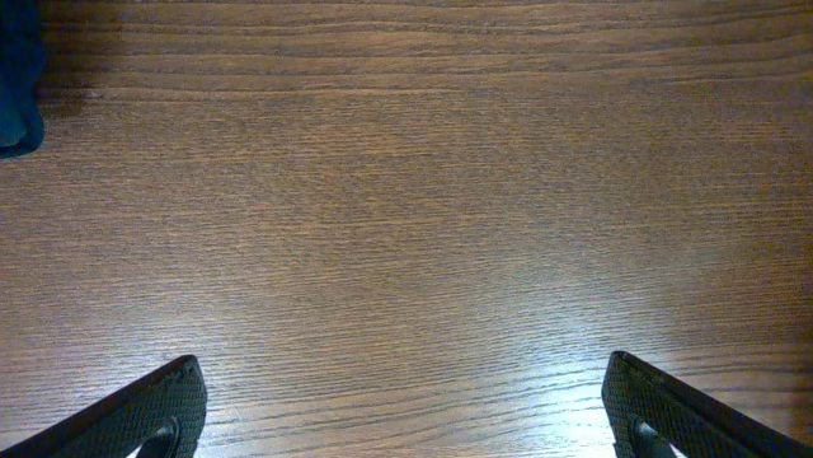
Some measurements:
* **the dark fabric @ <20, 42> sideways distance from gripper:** 13 centimeters to the left
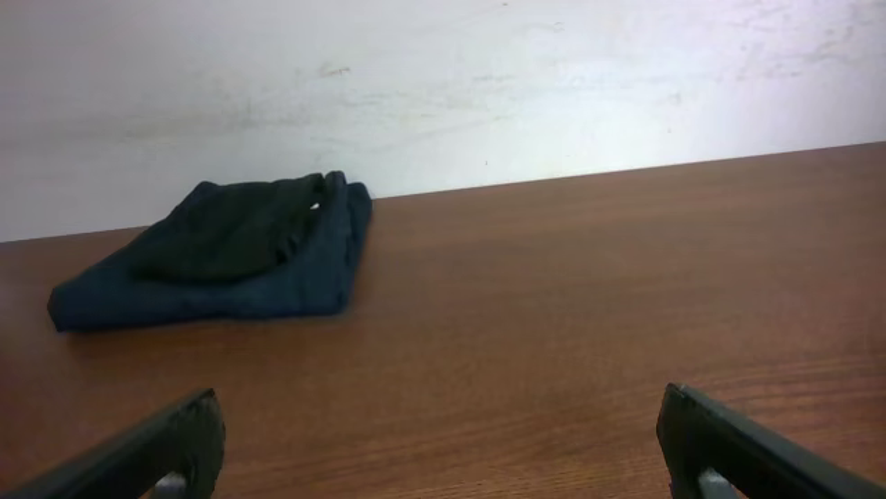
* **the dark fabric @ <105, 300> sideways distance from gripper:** 30 centimeters to the left
